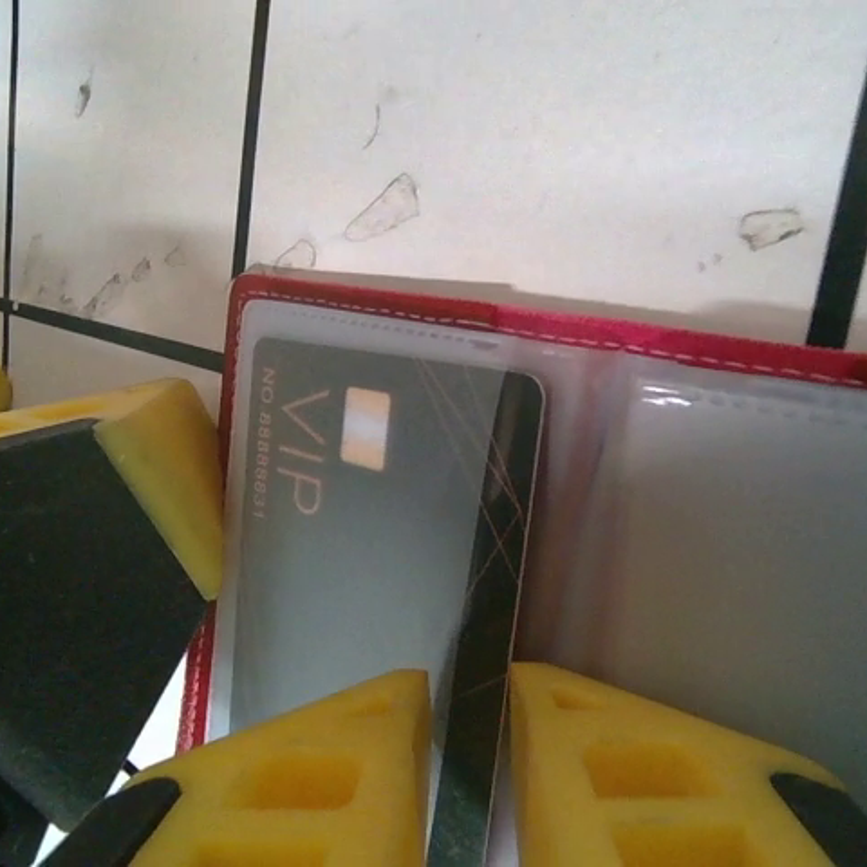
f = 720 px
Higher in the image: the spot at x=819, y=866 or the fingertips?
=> In the image, the fingertips appear higher than the spot at x=819, y=866.
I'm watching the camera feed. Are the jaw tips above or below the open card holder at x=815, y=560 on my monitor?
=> In the photo, the jaw tips are below the open card holder at x=815, y=560.
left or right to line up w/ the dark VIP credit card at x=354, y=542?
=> It's left for the dark VIP credit card at x=354, y=542.
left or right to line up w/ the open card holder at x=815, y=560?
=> It's right for the open card holder at x=815, y=560.
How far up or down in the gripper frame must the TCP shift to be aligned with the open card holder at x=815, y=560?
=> 2.9 centimetres up relative to the gripper axis.
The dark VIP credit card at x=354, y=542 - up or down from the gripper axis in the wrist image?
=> Move up in the image.
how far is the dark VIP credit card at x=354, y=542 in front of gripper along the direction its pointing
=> 1.9 centimetres from the fingertips.
